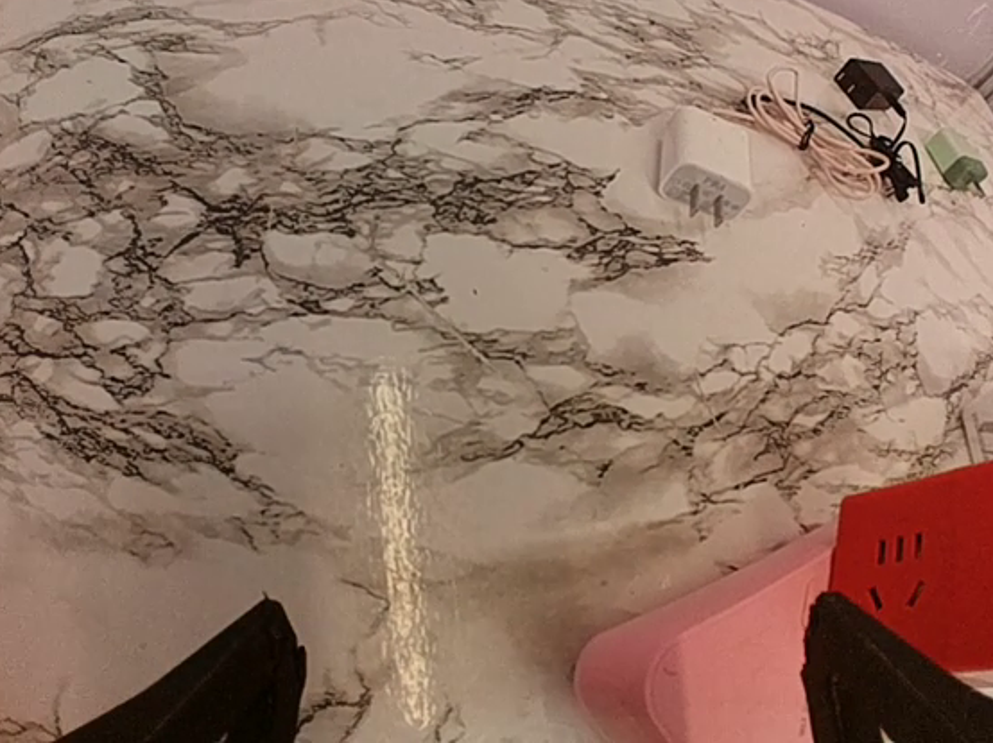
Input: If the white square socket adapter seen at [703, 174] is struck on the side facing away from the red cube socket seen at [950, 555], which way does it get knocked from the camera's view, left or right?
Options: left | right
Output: right
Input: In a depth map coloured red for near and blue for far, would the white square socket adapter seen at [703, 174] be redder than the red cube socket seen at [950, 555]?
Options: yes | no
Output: no
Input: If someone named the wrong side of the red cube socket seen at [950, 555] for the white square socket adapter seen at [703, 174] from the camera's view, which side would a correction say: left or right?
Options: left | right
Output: left
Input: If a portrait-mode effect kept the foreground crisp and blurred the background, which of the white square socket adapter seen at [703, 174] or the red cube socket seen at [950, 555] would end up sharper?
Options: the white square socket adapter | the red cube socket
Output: the red cube socket
